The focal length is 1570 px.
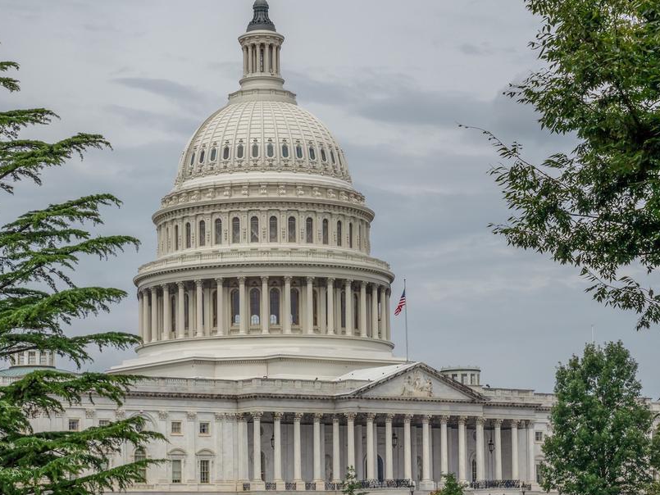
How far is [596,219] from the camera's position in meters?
33.8

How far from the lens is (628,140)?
2961 centimetres

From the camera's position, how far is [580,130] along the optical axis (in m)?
31.6

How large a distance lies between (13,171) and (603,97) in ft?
59.6

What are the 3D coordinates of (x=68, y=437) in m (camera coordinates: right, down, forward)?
(-6.69, 4.86, 40.08)

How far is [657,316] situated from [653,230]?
2.88m

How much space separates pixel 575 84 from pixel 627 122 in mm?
3427

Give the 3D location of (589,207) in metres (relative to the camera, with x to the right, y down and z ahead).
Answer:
(5.48, -0.84, 33.58)

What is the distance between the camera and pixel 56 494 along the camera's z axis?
3936cm

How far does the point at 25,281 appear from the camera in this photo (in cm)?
4256

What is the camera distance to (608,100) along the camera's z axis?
31864 mm

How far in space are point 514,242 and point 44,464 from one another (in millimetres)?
13191

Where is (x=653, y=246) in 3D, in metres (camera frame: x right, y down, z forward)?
(6.60, -0.02, 32.37)

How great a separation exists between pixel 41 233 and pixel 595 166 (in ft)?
55.2

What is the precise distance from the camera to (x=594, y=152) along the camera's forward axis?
1276 inches

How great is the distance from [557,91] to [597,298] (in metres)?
4.96

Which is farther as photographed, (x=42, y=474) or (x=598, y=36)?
(x=42, y=474)

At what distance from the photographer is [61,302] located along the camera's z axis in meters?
40.4

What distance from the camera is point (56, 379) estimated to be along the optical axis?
40.6m
